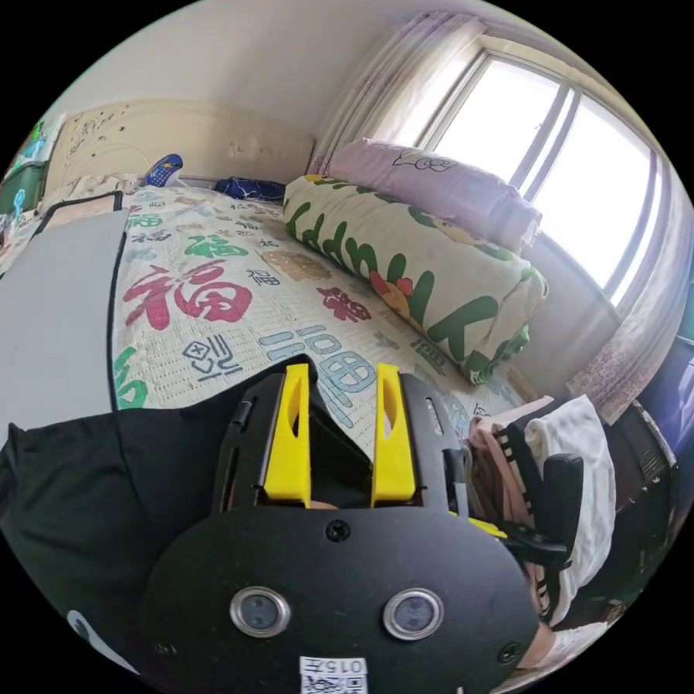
The point at (344, 228): more than 160 cm from the lens or not? Nope
Need depth of the point at (515, 327) from the camera. Measure in cm. 47.5
How far is the point at (479, 243) from me, looking through this camera (cm)? 53.9
distance from camera to the point at (262, 174) (cm)? 161.3
What's the spatial distance between the point at (515, 327) and the point at (495, 484) (cm)? 41.0
How far is the point at (495, 484) from where the picture was taken (cm)? 24.9
From where this photo was taken, how far away is the point at (275, 343) (cm)? 38.0
